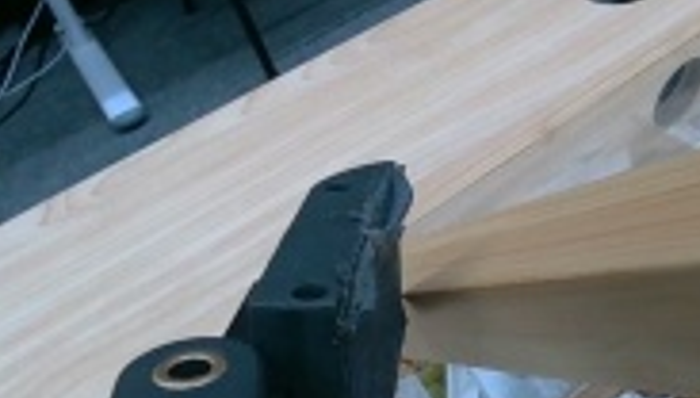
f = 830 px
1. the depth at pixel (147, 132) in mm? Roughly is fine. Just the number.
1759
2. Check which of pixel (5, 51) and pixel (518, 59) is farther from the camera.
pixel (5, 51)
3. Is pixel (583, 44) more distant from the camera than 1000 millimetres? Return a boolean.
false
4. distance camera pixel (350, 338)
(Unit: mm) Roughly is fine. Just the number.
82
